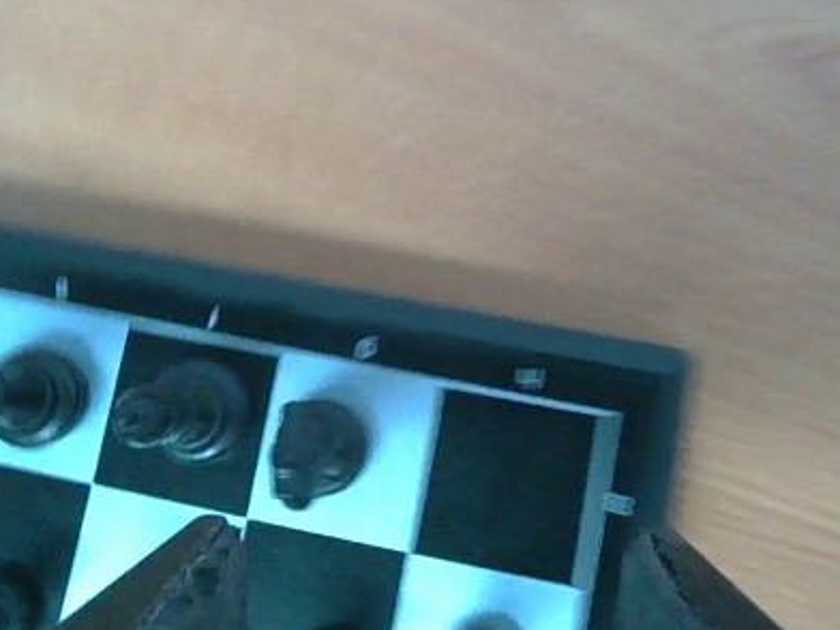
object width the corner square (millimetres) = 28
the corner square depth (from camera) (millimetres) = 155
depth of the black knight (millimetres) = 144
